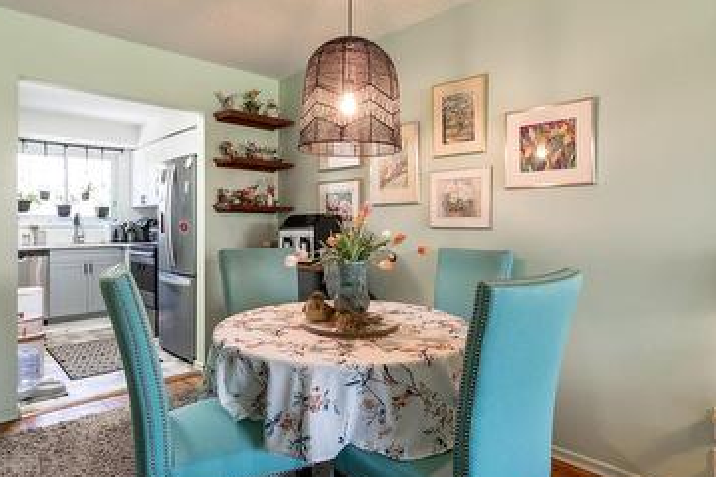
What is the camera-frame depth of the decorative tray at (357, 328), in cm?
163.8
